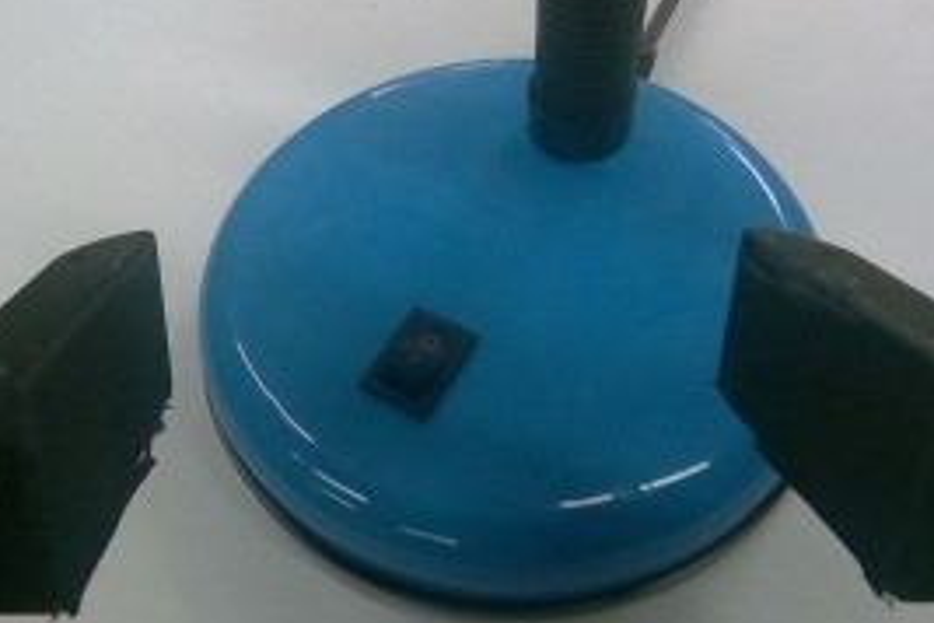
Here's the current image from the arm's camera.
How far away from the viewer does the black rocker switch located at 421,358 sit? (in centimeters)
15 centimeters.
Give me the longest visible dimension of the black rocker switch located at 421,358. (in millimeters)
21 millimeters.
